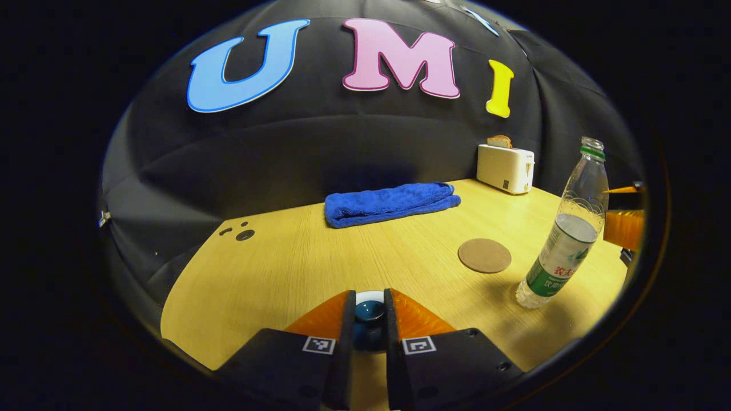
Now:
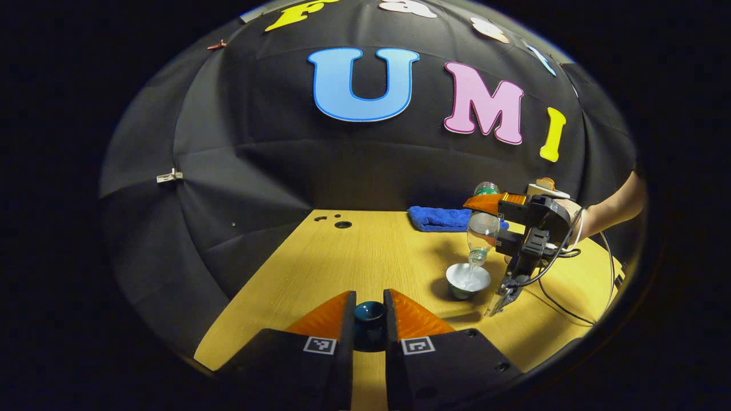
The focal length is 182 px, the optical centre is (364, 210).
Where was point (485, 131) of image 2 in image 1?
[406, 85]
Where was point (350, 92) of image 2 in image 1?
[222, 80]
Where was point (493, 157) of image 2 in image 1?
[422, 116]
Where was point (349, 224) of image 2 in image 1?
[252, 232]
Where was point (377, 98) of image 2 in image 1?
[251, 76]
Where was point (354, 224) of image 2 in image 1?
[257, 232]
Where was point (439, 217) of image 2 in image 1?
[360, 203]
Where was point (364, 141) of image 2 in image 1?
[245, 130]
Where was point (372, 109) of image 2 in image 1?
[245, 89]
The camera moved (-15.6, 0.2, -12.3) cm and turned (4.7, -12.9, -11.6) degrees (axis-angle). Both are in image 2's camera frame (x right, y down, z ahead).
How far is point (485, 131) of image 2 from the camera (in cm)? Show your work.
Match in image 1: (406, 85)
Lens distortion: too large to triangulate
Depth by eye ≈ 46.7 cm
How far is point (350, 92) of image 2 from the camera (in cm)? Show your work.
Match in image 1: (222, 80)
Lens distortion: too large to triangulate
Depth by eye ≈ 42.5 cm
